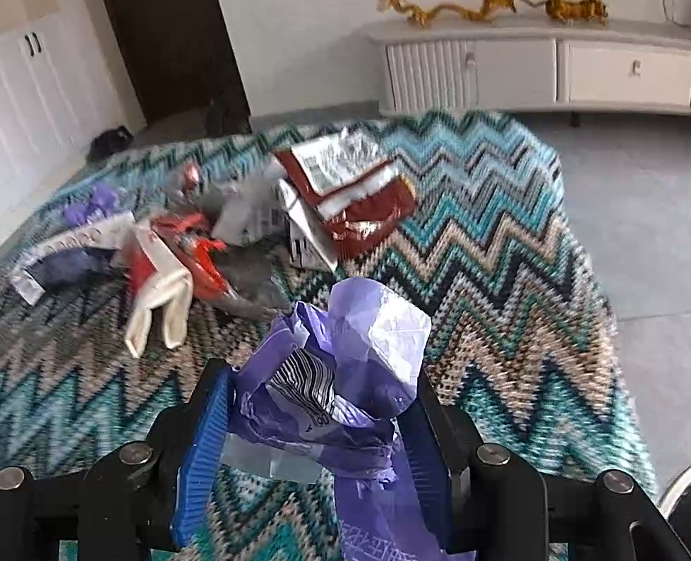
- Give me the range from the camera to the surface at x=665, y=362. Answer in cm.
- ~65.9 cm.
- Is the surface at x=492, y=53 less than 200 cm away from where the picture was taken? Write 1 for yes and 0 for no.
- 1
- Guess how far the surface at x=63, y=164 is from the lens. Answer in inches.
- ~76.9 in.
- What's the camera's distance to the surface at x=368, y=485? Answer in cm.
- ~10.9 cm.
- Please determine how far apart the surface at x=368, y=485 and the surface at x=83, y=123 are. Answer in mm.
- ~2632 mm.
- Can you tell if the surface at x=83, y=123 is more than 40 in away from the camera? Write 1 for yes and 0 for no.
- 1
